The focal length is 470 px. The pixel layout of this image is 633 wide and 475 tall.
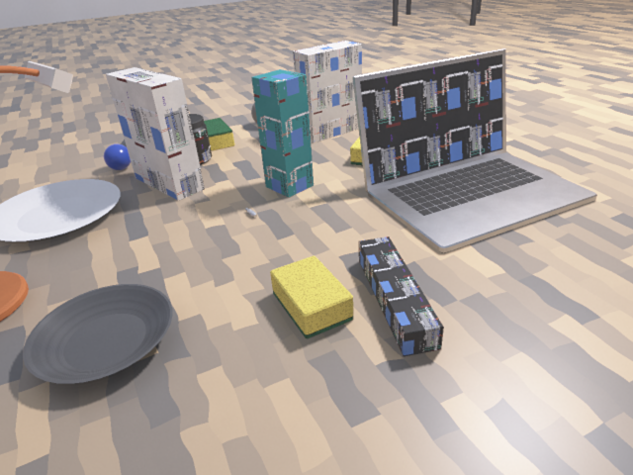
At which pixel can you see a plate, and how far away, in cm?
(97, 333), 59.8 cm

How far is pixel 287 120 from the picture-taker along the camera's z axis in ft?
2.684

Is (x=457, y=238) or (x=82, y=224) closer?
(x=457, y=238)

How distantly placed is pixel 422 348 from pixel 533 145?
68.2 centimetres

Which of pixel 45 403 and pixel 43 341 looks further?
pixel 43 341

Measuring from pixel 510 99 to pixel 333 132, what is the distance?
1.765 feet

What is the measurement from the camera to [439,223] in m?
0.758

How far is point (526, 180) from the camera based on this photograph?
0.862 m

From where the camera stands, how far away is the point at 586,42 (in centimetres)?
184.9

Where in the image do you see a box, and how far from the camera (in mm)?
(157, 131), 841 mm

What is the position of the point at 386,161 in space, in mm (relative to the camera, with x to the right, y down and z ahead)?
(128, -139, 866)

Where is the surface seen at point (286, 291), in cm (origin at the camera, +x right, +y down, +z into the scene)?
(-3.8, 6.7, 59.3)

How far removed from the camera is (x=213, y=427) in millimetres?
478

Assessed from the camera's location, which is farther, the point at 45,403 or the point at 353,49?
the point at 353,49

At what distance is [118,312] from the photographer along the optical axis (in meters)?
0.631

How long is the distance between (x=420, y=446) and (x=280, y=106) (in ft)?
1.864

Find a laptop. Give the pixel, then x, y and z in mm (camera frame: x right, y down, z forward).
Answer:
[451,152], at (263, -164, 919)

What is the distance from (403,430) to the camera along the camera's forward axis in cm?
46.1

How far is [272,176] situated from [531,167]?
19.59 inches

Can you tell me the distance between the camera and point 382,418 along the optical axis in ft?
1.558

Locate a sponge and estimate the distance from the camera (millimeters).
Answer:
(219,134), 1099 millimeters
